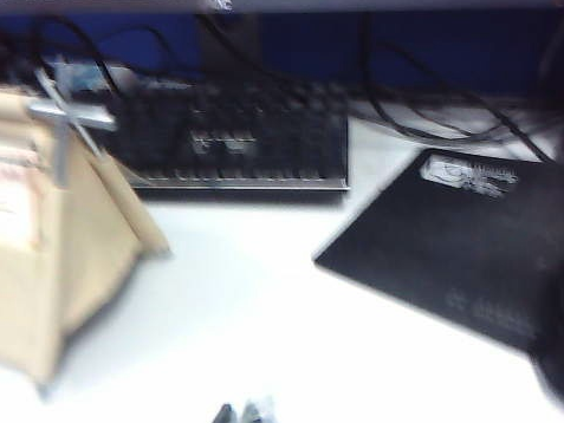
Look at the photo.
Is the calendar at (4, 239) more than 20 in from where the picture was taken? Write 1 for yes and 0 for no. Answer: 0
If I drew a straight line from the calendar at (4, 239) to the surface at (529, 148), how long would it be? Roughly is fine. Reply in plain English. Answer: I get 17 in.
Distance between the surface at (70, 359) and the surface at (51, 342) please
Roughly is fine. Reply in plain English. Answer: Around 1 in.
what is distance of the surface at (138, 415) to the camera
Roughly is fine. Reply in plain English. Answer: I'd estimate 11 in.
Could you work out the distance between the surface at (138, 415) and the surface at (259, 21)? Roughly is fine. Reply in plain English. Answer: They're about 16 in apart.
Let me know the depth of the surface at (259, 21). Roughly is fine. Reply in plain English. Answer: Around 22 in.
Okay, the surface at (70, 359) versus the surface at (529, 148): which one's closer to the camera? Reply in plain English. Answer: Looks like the surface at (70, 359).
